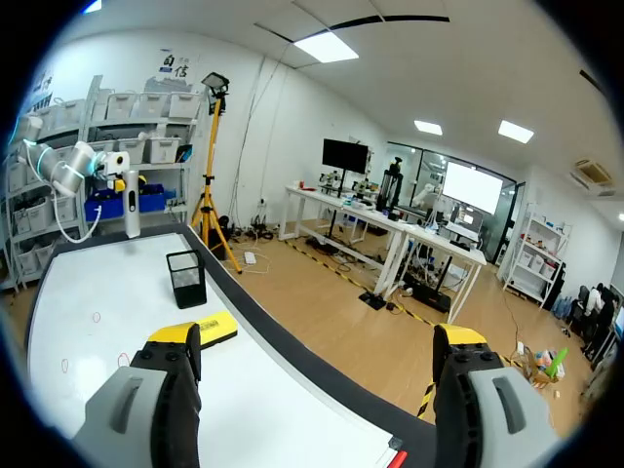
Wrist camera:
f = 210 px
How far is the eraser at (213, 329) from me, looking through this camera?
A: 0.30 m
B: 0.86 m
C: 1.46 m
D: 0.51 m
A
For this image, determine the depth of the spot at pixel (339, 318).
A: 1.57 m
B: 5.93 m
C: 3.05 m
A
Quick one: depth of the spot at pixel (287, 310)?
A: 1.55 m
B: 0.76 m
A
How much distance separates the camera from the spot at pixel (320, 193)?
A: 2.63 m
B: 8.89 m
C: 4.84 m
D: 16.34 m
A
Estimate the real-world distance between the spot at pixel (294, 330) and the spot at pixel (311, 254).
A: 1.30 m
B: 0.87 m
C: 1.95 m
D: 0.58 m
A
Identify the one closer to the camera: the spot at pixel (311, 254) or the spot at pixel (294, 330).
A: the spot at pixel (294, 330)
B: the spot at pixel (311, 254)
A
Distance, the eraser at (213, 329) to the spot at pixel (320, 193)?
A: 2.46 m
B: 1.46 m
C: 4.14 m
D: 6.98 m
A
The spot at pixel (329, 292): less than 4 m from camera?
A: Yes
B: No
A
